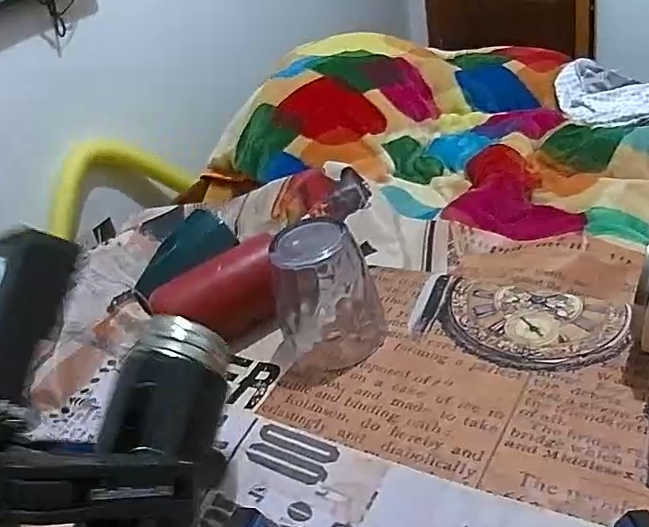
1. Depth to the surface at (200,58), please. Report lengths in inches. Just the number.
68.5
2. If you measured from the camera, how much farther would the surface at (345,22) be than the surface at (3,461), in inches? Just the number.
89.2
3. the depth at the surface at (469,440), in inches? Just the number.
11.7
